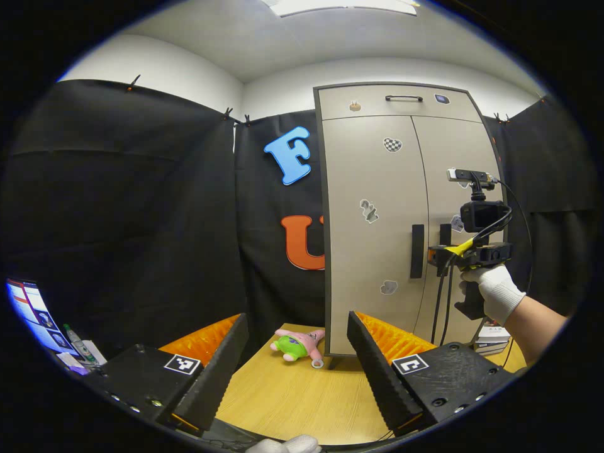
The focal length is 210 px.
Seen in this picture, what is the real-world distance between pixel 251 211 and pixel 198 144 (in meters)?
0.480

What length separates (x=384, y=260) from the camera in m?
0.460

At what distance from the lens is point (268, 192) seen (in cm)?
101.8

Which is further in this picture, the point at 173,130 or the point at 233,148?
the point at 233,148

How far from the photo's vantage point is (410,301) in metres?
0.447

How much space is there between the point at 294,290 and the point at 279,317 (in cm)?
22.8

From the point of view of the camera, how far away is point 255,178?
1030 millimetres

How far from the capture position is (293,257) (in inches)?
39.34

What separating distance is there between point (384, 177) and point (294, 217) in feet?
1.976

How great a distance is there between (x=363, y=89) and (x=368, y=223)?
17.55 inches

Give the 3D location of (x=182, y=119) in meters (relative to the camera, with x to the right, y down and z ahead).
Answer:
(-0.525, -0.540, 0.654)

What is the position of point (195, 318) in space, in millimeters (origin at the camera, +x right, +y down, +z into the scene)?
(-475, 466, 723)

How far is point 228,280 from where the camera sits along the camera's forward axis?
92.7 cm

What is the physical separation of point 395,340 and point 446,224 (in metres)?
0.428

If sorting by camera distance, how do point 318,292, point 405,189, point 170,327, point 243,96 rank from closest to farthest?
point 405,189 < point 170,327 < point 318,292 < point 243,96

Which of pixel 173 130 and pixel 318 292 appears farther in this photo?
pixel 318 292

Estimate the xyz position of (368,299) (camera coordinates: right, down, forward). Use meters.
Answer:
(0.177, 0.221, 0.482)

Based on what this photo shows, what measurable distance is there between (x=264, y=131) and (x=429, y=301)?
1.169m

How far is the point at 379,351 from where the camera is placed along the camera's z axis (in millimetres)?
84

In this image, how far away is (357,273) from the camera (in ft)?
1.587

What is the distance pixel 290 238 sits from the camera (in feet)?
3.279

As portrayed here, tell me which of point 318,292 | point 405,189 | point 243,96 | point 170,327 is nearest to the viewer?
point 405,189

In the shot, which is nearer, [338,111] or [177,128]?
[338,111]
